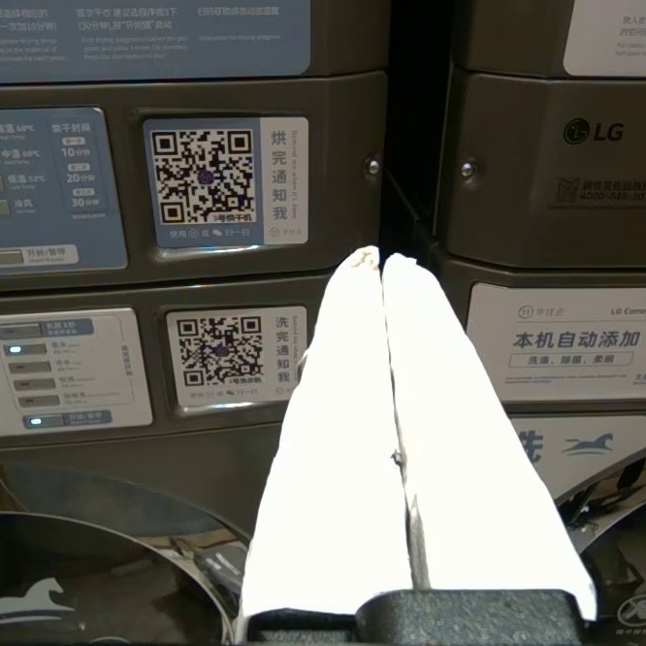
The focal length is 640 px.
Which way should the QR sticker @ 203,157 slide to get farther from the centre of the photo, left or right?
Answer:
Left.
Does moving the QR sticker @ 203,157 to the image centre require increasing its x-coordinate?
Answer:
Yes.
